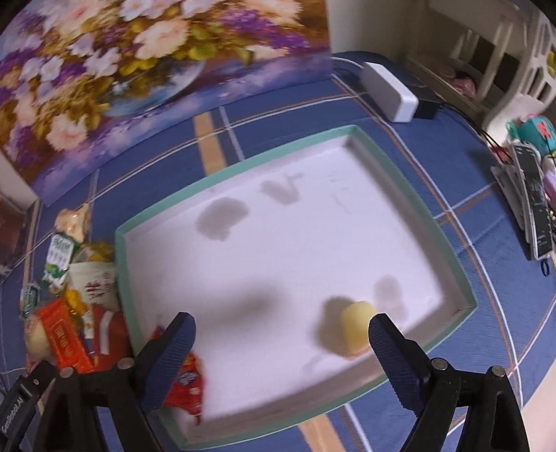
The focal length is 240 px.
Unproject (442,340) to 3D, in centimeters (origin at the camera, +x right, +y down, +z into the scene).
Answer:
(13.2, 8.8, 13.7)

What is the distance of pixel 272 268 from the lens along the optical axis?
0.678ft

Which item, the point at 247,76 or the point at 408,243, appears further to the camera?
the point at 247,76

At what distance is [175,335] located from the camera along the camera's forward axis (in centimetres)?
8.1

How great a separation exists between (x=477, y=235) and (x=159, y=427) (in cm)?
40.4

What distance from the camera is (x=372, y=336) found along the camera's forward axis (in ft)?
0.311

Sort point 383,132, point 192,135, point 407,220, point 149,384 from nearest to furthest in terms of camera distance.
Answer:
point 149,384 → point 407,220 → point 383,132 → point 192,135

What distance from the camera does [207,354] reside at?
0.580ft

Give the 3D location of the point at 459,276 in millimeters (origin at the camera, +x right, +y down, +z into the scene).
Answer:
(165, 41, 163)

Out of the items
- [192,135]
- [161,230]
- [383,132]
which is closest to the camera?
[161,230]

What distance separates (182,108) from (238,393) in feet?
1.217

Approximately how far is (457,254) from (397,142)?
0.519 feet

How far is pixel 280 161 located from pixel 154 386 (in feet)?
0.759

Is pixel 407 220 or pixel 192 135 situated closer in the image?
pixel 407 220

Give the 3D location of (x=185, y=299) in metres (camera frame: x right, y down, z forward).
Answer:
(-0.087, 0.068, 0.200)

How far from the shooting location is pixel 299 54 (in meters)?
0.293

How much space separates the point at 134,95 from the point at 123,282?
10.35 inches

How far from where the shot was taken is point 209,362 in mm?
174

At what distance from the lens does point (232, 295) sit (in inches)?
7.82

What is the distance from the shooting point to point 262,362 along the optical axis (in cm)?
17.1

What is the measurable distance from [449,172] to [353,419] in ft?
0.991

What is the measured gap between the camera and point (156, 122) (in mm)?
305

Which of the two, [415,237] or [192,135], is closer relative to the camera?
[415,237]
